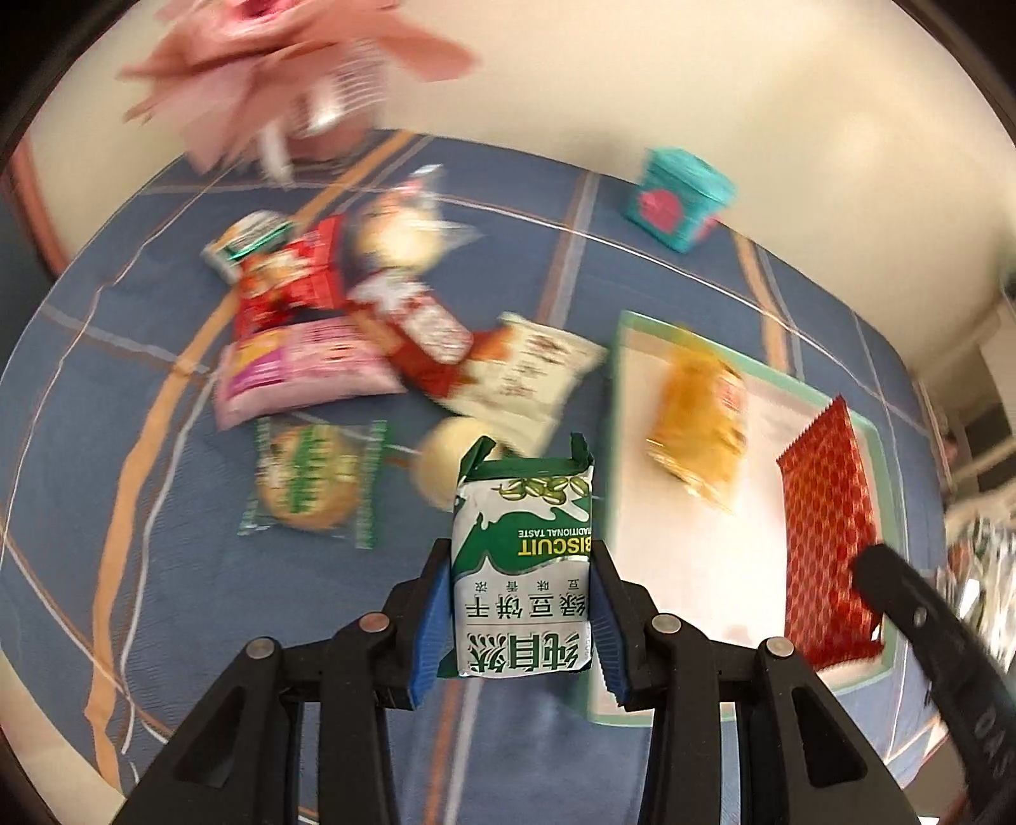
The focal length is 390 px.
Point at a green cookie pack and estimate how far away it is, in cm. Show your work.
Location: (524, 514)
Endpoints: (451, 554), (588, 556)
Size in pixels = √((588 - 451)² + (556 - 554)²) = 137 px
True size ≈ 3.8 cm
Distance = focal length × true size / size in pixels = 390 × 3.8 / 137 = 10.8 cm
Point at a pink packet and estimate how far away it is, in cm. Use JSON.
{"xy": [315, 362], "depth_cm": 17.7}
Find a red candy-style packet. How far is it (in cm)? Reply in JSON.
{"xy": [298, 276], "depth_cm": 19.7}
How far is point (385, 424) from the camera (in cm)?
20.6
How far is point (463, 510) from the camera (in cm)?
10.6
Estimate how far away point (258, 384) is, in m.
0.17
